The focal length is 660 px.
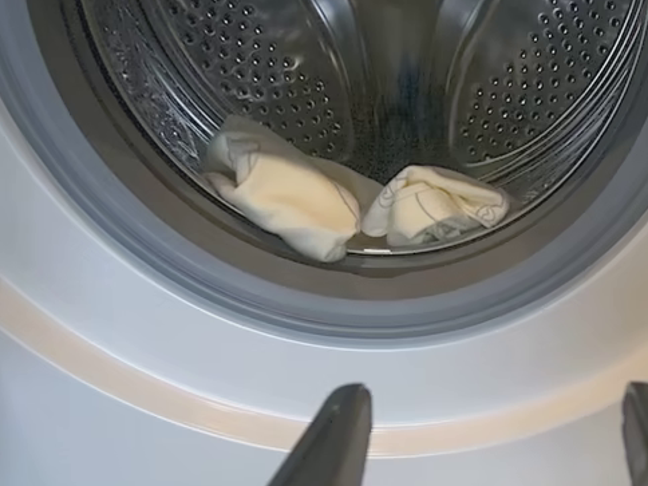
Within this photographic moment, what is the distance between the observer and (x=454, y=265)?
39.1 cm

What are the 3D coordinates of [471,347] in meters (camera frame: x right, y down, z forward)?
(0.088, 0.062, 0.386)

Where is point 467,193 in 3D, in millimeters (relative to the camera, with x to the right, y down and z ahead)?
(93, -33, 428)

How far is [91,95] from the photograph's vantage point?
392 millimetres

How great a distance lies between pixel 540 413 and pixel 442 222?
0.453ft

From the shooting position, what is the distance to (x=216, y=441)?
429 mm

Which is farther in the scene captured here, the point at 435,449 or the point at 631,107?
the point at 435,449

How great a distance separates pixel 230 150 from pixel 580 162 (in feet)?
0.738

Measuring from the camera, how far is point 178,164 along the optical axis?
1.466 ft

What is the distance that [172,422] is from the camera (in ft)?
1.397

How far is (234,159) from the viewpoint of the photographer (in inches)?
17.97

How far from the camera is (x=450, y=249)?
41.0 cm

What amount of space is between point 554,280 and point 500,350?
0.192 feet

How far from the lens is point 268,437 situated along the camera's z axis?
42.7cm

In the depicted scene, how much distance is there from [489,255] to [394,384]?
0.103m

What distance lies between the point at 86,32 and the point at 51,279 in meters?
0.132

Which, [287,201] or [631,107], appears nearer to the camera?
[631,107]

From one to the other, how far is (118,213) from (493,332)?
21.3cm

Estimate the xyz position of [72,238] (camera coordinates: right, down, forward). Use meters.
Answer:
(-0.130, 0.000, 0.396)

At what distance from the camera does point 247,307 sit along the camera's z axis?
0.400 metres
